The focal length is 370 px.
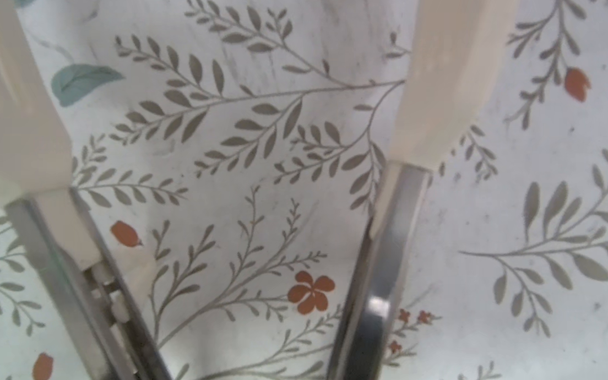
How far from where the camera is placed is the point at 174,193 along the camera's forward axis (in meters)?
0.120

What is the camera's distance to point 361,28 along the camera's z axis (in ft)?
0.420

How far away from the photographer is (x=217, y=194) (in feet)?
0.398

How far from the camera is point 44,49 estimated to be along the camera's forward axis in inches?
4.75

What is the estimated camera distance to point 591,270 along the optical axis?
12.8 centimetres

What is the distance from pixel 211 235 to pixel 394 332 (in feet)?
0.223

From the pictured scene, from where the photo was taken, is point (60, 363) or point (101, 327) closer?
point (101, 327)

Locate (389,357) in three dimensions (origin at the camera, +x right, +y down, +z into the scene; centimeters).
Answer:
(2.9, 5.3, 12.1)

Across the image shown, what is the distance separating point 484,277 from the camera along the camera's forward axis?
0.125 metres

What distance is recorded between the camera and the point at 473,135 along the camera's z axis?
12.8 centimetres

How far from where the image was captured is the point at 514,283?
0.126 meters

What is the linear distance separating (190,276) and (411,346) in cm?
7.7

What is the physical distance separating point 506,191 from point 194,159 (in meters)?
0.104

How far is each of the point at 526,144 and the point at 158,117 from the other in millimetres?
122

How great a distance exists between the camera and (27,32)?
0.121m

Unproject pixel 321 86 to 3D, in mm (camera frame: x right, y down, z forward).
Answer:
(5, -31, 126)

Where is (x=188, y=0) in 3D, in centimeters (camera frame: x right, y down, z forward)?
(-3.8, -5.7, 12.5)

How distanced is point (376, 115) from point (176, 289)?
8.5cm

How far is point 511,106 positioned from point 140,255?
5.14 inches

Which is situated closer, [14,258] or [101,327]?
[101,327]
